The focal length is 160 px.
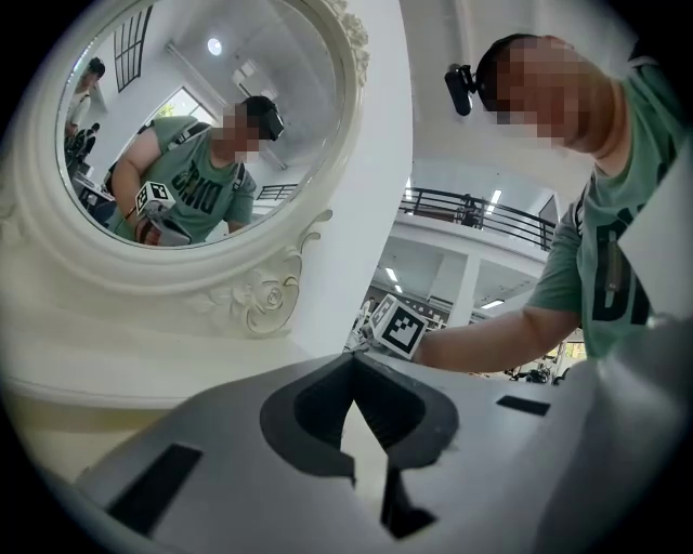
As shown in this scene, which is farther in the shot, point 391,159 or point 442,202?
point 442,202

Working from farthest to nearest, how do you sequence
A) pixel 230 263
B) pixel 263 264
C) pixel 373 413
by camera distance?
pixel 263 264, pixel 230 263, pixel 373 413

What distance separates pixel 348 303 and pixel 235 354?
1.667 feet

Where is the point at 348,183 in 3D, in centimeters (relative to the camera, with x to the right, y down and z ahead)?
(0.0, -24.3, 39.7)

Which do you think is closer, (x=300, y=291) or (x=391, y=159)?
(x=300, y=291)

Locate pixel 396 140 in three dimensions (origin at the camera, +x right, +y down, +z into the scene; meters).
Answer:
(0.225, -0.629, 0.612)

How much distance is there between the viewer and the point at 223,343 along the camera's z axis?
22.0cm

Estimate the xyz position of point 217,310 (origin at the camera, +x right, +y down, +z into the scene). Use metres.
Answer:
(-0.203, 0.053, 0.211)

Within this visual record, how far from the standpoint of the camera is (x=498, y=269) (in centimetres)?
219.9

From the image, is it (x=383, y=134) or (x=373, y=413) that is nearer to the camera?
(x=373, y=413)

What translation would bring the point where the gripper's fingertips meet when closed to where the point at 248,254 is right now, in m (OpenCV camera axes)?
(-0.161, -0.085, 0.117)

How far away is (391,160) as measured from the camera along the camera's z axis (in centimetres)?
63.0

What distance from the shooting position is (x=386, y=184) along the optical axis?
0.656 m

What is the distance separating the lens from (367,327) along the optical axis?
264 mm

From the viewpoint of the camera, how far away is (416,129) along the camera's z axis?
3250mm

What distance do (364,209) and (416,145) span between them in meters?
4.870

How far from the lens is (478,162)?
309.7 centimetres

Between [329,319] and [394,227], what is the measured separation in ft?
9.082

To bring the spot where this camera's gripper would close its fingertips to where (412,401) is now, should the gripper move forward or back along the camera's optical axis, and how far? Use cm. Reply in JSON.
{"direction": "back", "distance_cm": 5.7}

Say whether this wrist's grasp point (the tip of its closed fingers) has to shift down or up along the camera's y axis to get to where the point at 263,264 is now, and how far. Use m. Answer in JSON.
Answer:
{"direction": "up", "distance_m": 0.073}

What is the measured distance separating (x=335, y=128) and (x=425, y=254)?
129.34 inches

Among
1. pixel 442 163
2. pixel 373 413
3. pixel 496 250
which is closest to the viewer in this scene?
pixel 373 413

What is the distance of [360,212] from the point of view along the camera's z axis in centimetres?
51.5

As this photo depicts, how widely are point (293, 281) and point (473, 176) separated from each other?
17.477 feet

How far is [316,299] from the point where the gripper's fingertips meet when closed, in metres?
0.349

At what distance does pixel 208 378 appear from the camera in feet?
0.450

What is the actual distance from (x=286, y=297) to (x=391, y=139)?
72.6 centimetres
